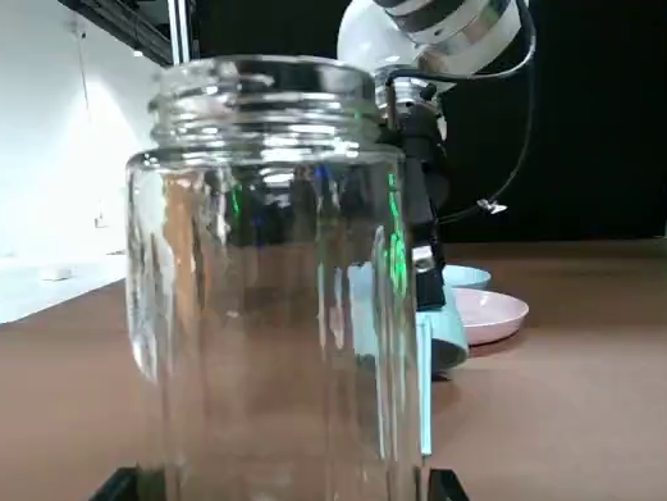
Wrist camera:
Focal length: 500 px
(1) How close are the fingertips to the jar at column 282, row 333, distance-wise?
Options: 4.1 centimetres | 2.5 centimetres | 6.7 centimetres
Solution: 6.7 centimetres
